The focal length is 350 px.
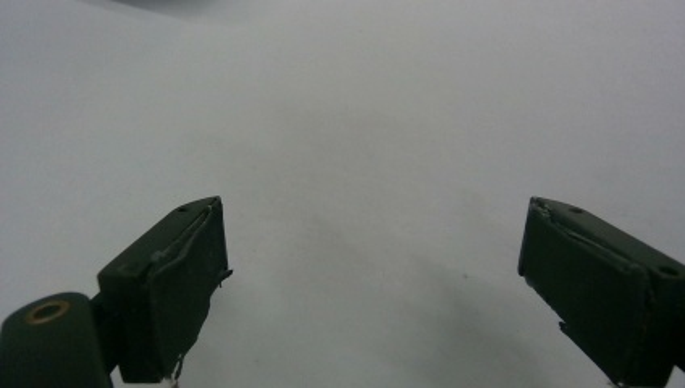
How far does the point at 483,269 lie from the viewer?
12.7 cm

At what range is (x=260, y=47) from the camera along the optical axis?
185 millimetres

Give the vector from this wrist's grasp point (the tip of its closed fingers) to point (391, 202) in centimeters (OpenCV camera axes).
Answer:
(1.1, -0.3, 2.7)

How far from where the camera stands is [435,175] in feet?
0.481

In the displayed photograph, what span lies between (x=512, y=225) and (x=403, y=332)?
60 millimetres

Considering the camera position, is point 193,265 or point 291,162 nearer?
point 193,265

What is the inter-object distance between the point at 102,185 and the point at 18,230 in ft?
0.103

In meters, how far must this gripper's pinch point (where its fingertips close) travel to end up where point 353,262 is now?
0.024

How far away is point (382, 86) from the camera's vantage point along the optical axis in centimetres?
17.2

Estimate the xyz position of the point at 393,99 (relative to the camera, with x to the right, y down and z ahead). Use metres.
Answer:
(0.025, -0.045, 0.168)

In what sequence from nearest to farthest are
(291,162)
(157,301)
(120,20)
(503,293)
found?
(157,301) → (503,293) → (291,162) → (120,20)

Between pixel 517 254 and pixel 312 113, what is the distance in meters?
0.104

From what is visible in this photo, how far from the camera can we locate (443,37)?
0.634ft

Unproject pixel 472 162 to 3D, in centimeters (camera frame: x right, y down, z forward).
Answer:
(5.6, -1.3, 15.1)

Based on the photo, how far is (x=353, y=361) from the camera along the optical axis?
0.364 feet

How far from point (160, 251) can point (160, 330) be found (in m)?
0.014

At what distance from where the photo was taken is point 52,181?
141 mm

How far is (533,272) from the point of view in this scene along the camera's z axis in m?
0.086

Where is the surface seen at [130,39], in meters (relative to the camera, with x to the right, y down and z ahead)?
(-0.113, -0.082, 0.186)

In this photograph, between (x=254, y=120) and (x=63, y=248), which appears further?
(x=254, y=120)

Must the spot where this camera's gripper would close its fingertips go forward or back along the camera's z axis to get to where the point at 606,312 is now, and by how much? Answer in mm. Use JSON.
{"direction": "back", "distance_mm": 47}

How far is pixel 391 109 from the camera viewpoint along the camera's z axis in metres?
0.165

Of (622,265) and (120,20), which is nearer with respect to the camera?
(622,265)

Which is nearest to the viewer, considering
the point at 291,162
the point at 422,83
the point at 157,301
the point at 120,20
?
the point at 157,301

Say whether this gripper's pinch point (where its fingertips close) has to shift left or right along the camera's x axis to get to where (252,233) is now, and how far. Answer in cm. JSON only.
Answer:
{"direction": "left", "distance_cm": 4.2}

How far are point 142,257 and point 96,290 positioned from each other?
0.255 ft

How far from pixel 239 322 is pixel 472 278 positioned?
0.082m
